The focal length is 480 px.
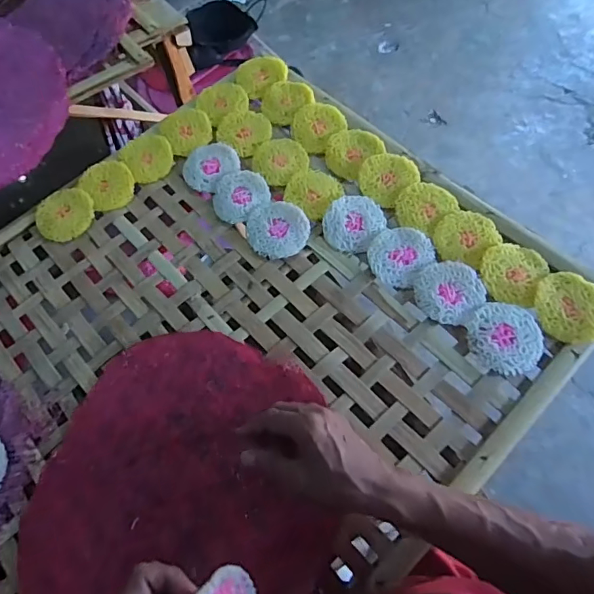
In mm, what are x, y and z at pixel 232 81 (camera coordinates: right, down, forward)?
(-100, -334, 697)

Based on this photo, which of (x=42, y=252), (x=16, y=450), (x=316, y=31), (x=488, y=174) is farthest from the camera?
(x=316, y=31)

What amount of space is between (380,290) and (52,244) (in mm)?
430

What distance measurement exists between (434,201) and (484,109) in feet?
4.674

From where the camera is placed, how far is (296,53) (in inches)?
74.64

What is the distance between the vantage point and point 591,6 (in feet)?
6.314

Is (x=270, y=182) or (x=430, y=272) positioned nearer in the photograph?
(x=430, y=272)

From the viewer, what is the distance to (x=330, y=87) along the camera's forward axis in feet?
6.090

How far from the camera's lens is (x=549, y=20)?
1937 mm

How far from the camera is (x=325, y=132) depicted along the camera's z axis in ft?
2.145

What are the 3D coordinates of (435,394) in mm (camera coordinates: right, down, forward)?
(147, 102, 533)

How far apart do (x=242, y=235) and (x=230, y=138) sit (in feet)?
0.537

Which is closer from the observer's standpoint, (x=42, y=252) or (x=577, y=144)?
(x=42, y=252)

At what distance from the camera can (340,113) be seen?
663 mm

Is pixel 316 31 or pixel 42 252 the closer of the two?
pixel 42 252

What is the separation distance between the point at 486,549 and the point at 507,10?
7.347 ft

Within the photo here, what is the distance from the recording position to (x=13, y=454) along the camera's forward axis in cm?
50.8

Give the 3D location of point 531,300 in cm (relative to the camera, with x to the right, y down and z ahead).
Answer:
(26.4, 0.2, 55.8)

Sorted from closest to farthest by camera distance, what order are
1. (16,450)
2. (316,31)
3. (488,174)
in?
(16,450) → (488,174) → (316,31)

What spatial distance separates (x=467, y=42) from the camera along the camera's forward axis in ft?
6.308

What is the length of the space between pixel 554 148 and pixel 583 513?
117.2 centimetres

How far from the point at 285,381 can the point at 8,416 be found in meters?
0.305

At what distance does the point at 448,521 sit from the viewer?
0.409 metres
